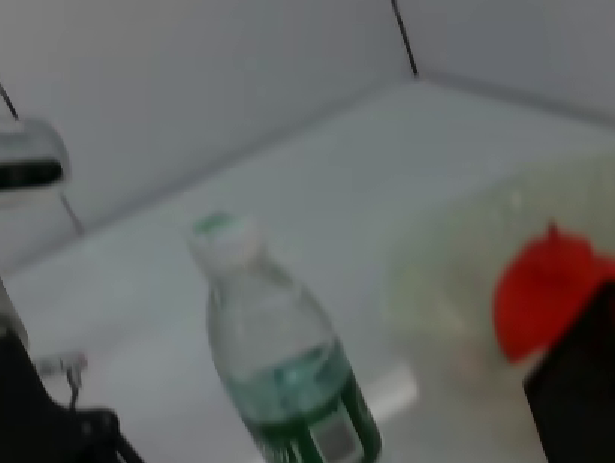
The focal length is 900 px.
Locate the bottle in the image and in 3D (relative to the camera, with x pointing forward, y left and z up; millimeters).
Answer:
(286, 382), at (409, 9, -68)

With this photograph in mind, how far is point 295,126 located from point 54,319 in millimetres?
353

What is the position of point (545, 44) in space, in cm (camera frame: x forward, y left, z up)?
(77.5, -19.8, 15.7)

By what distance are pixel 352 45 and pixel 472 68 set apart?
0.457 feet

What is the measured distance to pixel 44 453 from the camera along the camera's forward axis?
37.8 centimetres

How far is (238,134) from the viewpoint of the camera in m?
0.96

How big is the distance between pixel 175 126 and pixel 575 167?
1.528 feet

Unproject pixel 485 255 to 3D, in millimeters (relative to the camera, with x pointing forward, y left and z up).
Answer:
(581, -113, -15)

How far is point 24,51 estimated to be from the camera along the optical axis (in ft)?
2.81

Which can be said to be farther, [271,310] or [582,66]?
[582,66]

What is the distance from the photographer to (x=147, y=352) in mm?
668

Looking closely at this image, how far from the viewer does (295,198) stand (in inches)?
32.22

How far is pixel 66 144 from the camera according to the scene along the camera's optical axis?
899 millimetres

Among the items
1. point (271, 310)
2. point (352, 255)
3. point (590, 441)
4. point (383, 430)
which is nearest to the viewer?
point (590, 441)

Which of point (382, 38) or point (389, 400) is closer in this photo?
point (389, 400)

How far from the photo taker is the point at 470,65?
90.0 cm

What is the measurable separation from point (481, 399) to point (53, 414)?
23.6 centimetres

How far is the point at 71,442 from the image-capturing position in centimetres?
38.5
